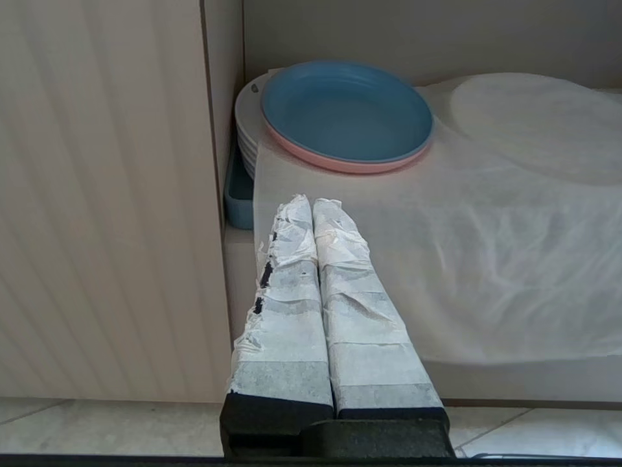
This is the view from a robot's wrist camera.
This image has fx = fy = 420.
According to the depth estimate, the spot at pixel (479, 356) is 57.8cm from the camera.
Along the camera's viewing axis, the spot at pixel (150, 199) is 37.0cm out.
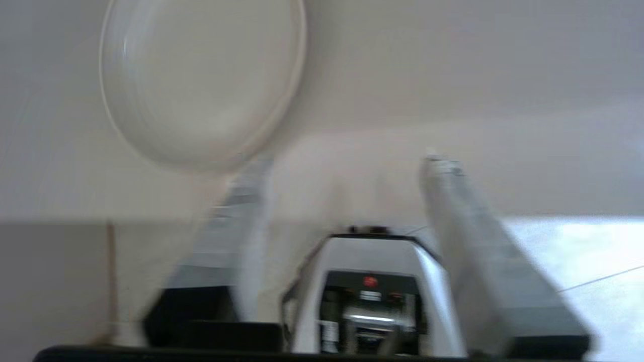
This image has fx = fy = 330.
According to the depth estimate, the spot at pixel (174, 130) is 28.8cm from the camera.
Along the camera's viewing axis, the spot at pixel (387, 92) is 22.6cm out.
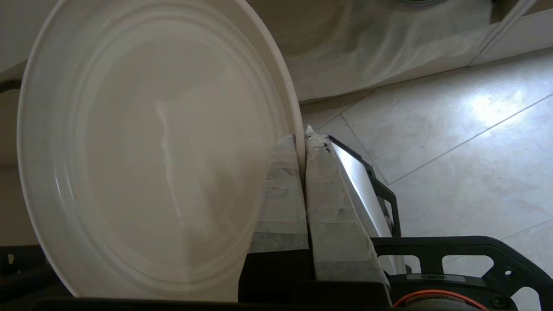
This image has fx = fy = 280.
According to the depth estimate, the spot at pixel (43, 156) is 18.4cm from the camera.
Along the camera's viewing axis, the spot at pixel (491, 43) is 68.8cm out.
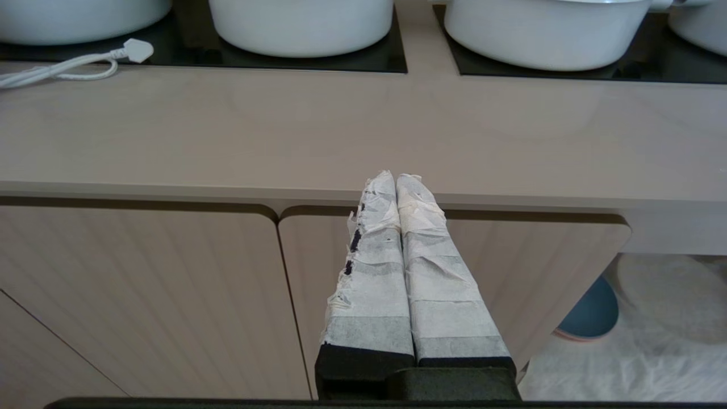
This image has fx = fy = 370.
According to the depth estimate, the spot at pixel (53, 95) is 50.7cm from the camera.
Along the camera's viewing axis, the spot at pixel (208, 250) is 45.1cm out.
